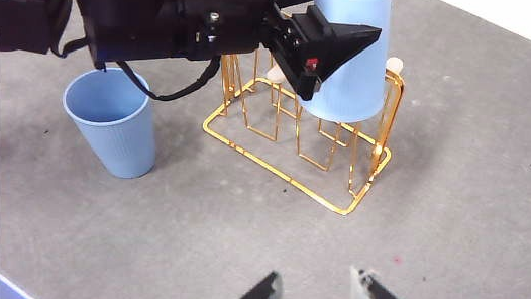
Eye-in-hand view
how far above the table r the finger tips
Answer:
33.7 cm
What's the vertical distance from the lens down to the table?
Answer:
46.1 cm
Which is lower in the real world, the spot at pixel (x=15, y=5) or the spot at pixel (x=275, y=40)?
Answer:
the spot at pixel (x=275, y=40)
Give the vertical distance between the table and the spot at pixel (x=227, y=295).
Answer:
0.0 cm
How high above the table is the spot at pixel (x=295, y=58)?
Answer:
23.8 cm
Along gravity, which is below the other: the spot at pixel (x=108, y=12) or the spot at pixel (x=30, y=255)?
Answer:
the spot at pixel (x=30, y=255)
